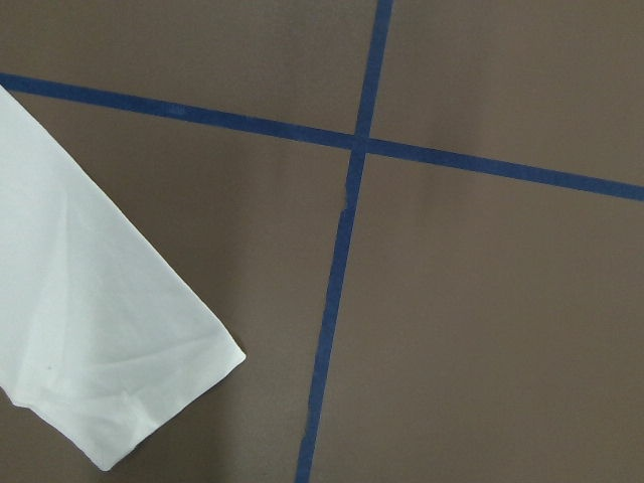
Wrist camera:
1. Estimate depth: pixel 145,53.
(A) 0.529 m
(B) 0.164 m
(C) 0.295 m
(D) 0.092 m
C
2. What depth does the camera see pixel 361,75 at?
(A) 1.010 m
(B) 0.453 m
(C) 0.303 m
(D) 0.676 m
C
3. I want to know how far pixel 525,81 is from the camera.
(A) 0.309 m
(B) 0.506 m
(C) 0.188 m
A
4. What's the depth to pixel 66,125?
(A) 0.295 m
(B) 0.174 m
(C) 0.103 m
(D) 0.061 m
A
